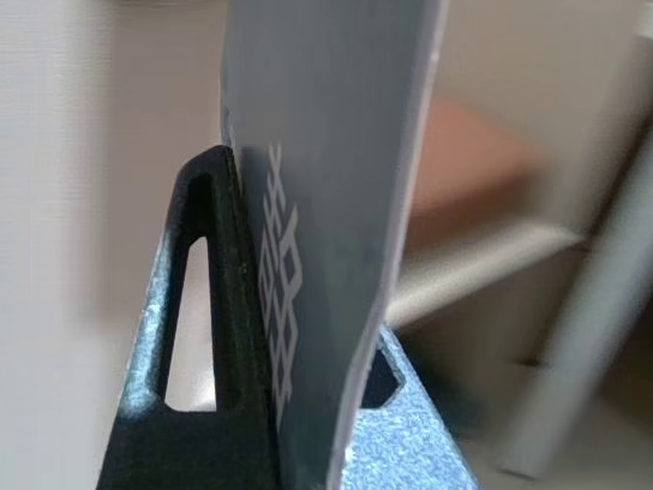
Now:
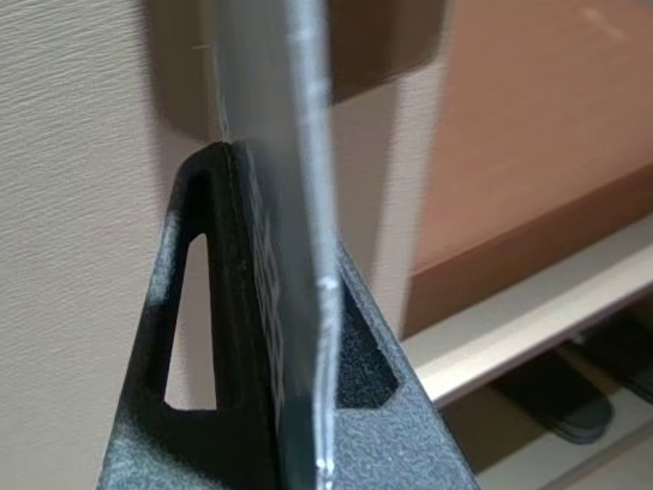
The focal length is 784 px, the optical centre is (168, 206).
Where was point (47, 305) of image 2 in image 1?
[8, 117]
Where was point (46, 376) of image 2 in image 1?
out of view
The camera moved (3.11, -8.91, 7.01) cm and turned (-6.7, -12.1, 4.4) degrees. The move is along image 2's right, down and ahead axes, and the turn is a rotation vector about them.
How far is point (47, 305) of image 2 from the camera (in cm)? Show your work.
In image 1: (8, 117)
Lens distortion: small
Without the rotation = (8, 117) rotated by (6.7, 12.1, -4.4) degrees = (164, 31)
Parallax in y = 31 - 305 = -274 px
Pixels from centre = 31 - 206 = -175 px
Depth = (focal length * move down - pixels from centre * move ahead) / parallax = (784 * (-8.91) - (-175) * 7.01) / (-274) = (-6985.44 - (-1226.75)) / (-274) = -5758.69 / (-274) = 21.0 cm
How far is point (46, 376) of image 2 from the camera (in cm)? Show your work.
In image 1: out of view, so can't triangulate
Estimated depth: about 22.7 cm
